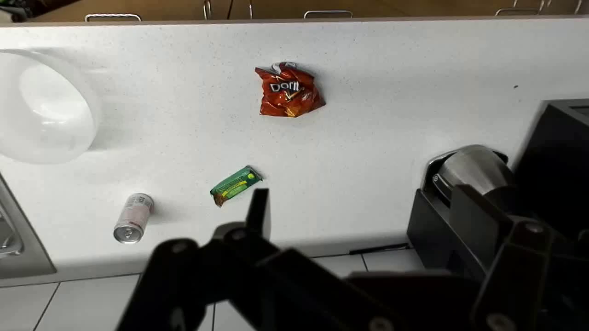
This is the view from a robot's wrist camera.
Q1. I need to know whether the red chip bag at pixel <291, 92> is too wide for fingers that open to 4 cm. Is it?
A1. Yep.

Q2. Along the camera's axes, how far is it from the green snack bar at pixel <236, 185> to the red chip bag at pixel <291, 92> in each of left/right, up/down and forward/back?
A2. 12.5 cm to the right / 18.1 cm up / 13.8 cm back.

